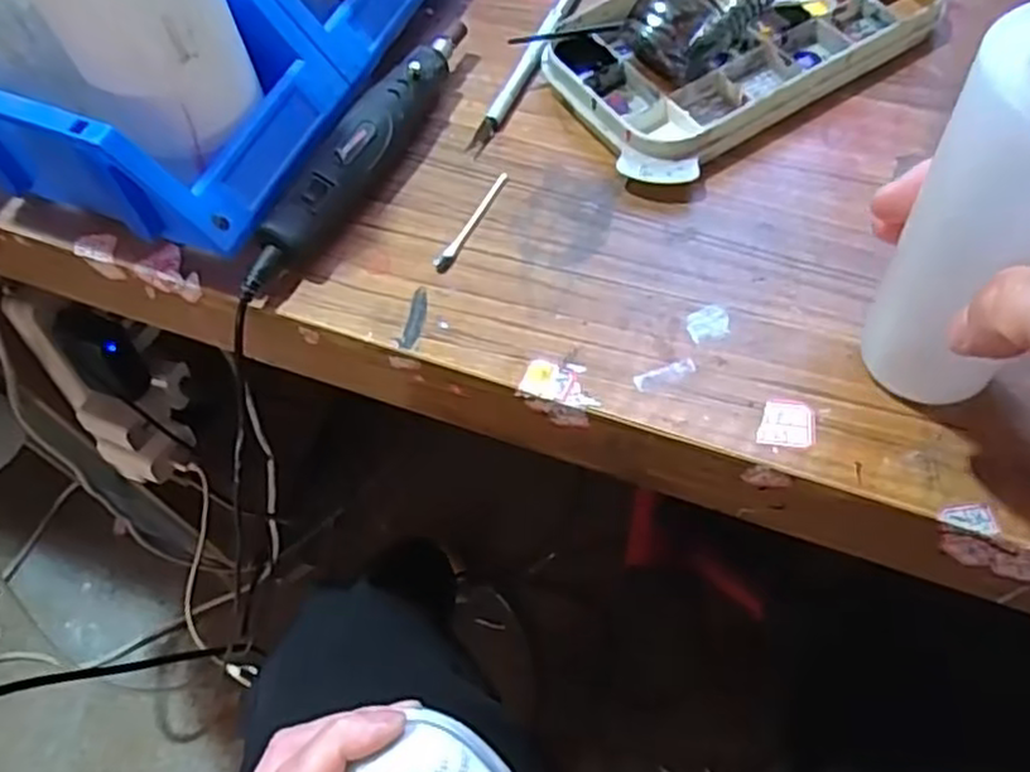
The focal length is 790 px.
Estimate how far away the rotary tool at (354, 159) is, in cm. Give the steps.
Opposite edges: (463, 23), (244, 296)
Actual size across the view ≈ 16.1 cm
Size in pixels = √((463 - 244)² + (296 - 23)²) = 350 px
Depth = focal length · actual size / size in pixels = 790 · 16.1 / 350 = 36.3 cm
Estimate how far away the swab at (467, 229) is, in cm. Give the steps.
Opposite edges: (509, 176), (436, 272)
Actual size across the view ≈ 5.4 cm
Size in pixels = √((509 - 436)² + (272 - 176)²) = 121 px
Depth = focal length · actual size / size in pixels = 790 · 5.4 / 121 = 35.3 cm
